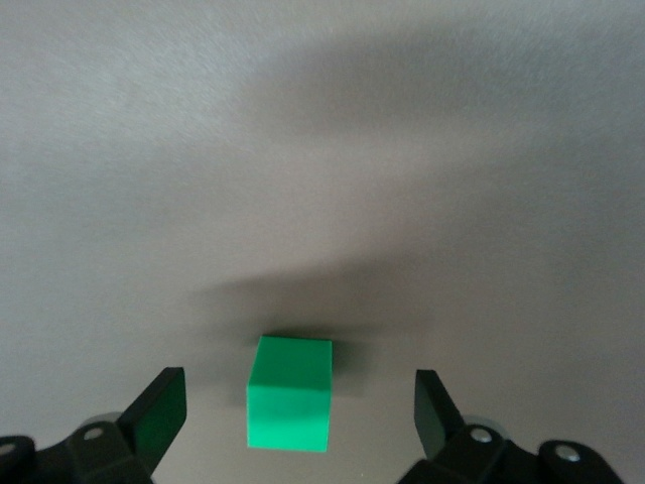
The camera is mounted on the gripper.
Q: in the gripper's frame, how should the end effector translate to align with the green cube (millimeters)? Left 4 mm and up 10 mm.
